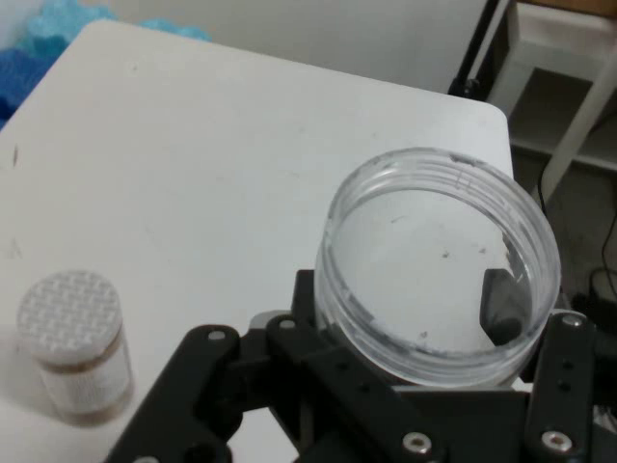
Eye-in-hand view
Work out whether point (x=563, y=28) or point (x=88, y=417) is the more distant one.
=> point (x=563, y=28)
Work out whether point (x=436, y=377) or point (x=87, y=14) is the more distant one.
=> point (x=87, y=14)
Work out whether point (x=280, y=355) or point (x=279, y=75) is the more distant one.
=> point (x=279, y=75)
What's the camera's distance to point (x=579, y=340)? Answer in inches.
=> around 5.3 inches
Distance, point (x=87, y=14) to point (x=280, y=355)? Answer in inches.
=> around 36.4 inches
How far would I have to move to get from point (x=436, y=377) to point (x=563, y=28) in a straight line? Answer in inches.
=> around 48.5 inches
